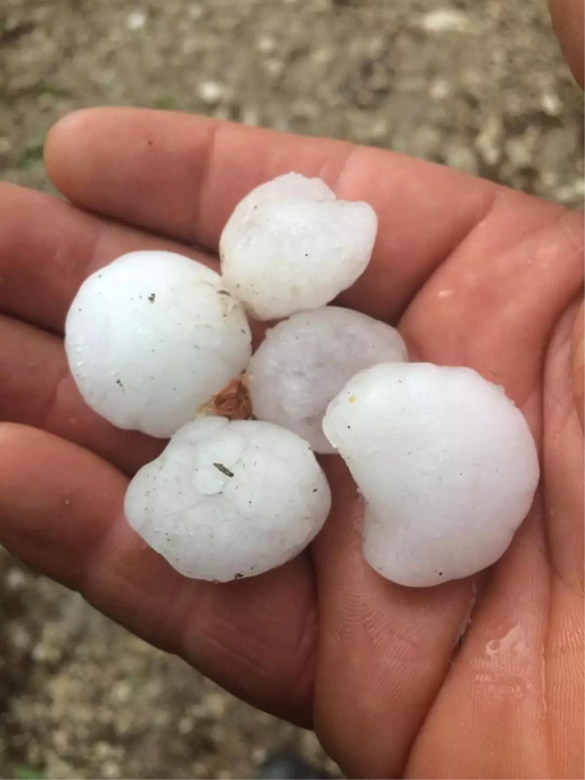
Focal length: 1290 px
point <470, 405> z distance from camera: 21.6 cm.
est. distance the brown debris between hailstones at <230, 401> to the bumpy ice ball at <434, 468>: 4.0 cm.
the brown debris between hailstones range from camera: 23.2 cm.
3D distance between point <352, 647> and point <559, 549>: 3.9 cm.
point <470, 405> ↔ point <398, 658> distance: 4.5 cm.
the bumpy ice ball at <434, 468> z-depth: 21.5 cm.
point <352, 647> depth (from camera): 22.2 cm.
